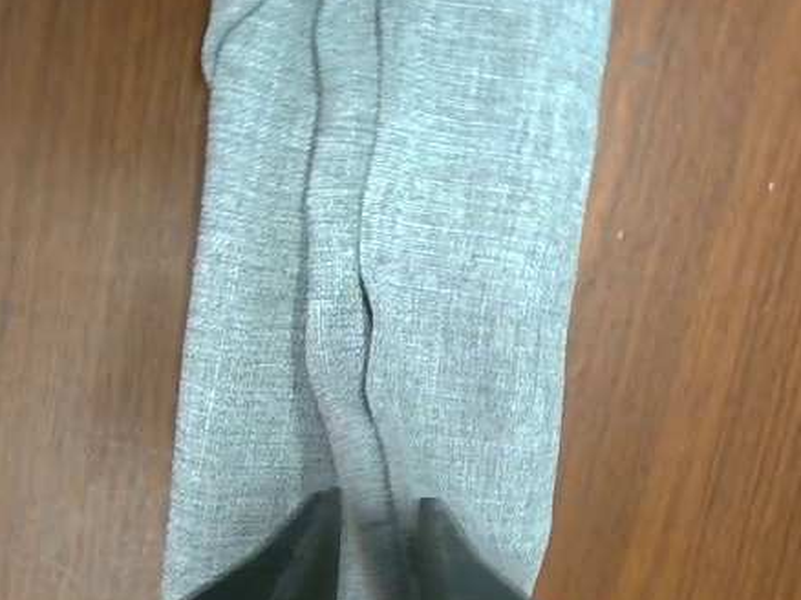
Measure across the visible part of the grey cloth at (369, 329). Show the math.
Physical span: about 9.1 cm
Endpoints: (191, 308), (564, 352)
Span in pixels = sqrt((564 - 191)^2 + (352 - 308)^2) = 376 px
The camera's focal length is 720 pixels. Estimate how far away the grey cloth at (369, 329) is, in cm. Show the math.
Distance = focal length * physical span / span in pixels = 720 * 9.1 / 376 = 17.4 cm
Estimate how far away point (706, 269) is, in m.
0.204
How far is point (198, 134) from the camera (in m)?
0.173
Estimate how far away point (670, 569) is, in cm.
21.6
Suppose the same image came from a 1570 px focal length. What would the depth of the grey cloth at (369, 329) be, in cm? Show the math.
Distance = focal length * physical span / span in pixels = 1570 * 9.1 / 376 = 38.0 cm
